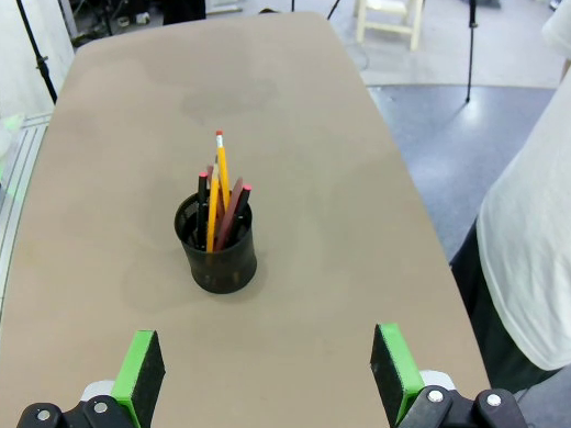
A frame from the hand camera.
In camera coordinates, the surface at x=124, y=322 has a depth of 437 millimetres.
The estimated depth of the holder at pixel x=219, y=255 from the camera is 393 millimetres.
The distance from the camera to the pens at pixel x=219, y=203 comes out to 428 millimetres.
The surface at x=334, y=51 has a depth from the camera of 787 millimetres.
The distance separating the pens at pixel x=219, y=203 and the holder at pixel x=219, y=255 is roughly 64 millimetres.
